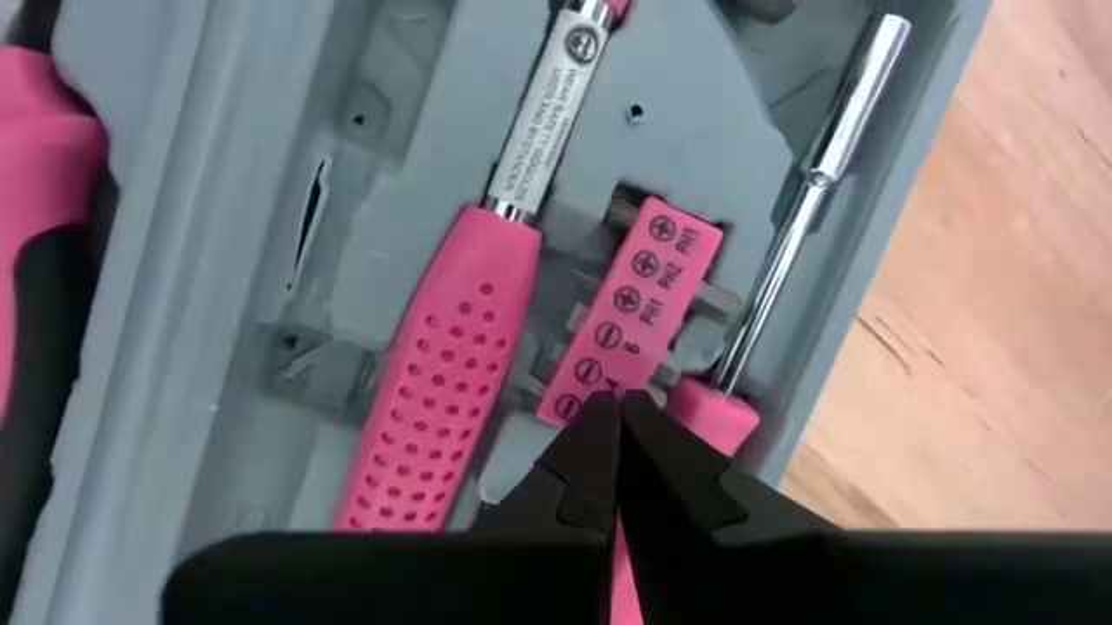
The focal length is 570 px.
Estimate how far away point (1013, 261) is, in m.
0.152
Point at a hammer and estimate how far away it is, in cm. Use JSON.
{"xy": [39, 148], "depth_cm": 8.8}
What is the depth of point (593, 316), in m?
0.105
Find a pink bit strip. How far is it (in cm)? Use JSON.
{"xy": [638, 304], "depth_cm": 10.6}
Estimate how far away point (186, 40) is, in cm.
8.5
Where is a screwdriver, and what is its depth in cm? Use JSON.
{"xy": [803, 217], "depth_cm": 11.4}
